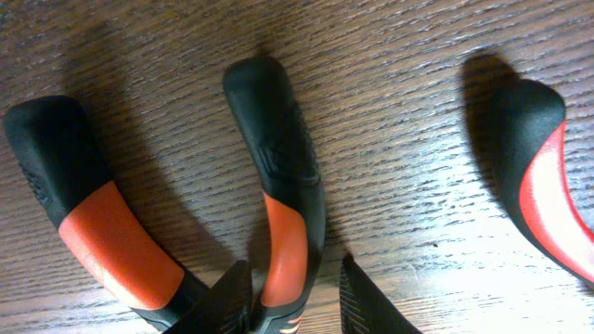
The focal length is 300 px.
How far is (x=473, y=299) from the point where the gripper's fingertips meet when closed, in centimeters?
5.9

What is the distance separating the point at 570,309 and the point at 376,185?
0.078m

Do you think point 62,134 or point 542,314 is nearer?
point 62,134

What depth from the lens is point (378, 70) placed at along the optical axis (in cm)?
6.9

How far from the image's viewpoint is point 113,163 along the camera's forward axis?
86 mm

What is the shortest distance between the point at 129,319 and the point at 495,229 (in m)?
0.134

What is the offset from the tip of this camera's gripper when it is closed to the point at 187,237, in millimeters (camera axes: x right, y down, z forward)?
(-34, -12, 1)

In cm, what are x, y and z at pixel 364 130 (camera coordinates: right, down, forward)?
(1.8, -0.9, 7.5)

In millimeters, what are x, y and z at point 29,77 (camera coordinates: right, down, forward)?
(-68, -23, 77)

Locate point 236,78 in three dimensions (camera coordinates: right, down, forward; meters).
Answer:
(-0.013, -0.019, 0.065)

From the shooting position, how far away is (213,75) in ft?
0.237

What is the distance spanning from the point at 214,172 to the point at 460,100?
0.065 m

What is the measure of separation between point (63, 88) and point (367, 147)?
80 millimetres

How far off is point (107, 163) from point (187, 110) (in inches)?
1.22

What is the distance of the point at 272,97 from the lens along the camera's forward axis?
66mm

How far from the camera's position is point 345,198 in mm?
84

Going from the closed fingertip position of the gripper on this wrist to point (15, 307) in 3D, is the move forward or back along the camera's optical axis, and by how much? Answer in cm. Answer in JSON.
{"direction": "forward", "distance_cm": 2.7}

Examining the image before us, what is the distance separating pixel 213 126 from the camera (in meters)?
0.078

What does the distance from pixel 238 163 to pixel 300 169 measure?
1.9cm

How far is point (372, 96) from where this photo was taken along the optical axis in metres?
0.071

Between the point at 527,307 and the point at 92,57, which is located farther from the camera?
the point at 527,307

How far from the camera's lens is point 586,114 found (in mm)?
69

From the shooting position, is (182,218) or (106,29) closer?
(106,29)

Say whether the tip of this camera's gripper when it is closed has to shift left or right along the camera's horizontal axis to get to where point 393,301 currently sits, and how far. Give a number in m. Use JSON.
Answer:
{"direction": "right", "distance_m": 0.034}

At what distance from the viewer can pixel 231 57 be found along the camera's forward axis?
70 millimetres
